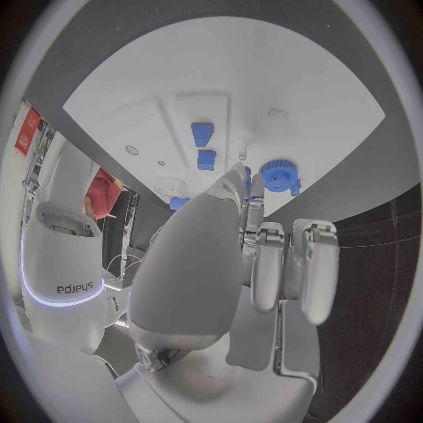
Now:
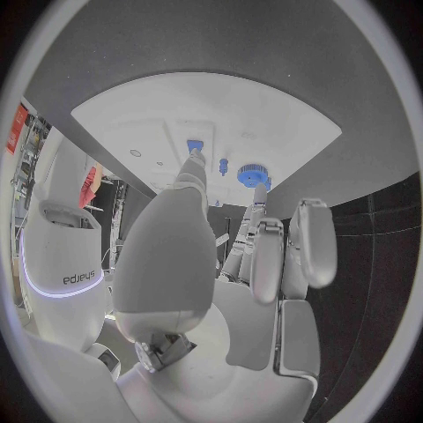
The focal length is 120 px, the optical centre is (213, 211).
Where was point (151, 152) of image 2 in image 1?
[149, 147]
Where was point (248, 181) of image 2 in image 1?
[272, 184]
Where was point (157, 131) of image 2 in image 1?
[152, 115]
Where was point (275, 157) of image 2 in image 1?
[309, 148]
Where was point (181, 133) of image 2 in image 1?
[183, 113]
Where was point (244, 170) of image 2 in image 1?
[269, 168]
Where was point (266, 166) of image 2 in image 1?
[296, 163]
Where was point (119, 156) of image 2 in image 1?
[116, 156]
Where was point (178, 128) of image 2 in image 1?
[179, 107]
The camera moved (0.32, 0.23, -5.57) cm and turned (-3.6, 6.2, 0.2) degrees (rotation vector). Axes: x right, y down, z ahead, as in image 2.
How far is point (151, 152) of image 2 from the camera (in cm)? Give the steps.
Same point in image 1: (149, 147)
Lens distortion: too large to triangulate
Depth ≈ 19.2 cm
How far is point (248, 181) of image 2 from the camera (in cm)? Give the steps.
Same point in image 1: (272, 184)
Lens distortion: too large to triangulate
Depth ≈ 22.2 cm
